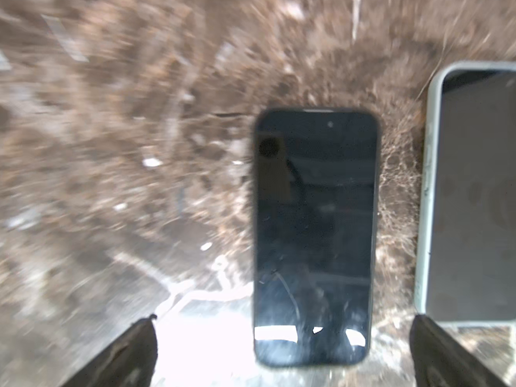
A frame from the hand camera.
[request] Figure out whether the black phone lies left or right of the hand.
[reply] right
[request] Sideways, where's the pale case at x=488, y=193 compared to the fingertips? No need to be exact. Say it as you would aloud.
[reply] right one hundred twenty-six millimetres
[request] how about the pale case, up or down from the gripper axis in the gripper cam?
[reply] up
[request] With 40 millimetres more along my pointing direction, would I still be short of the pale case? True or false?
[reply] true
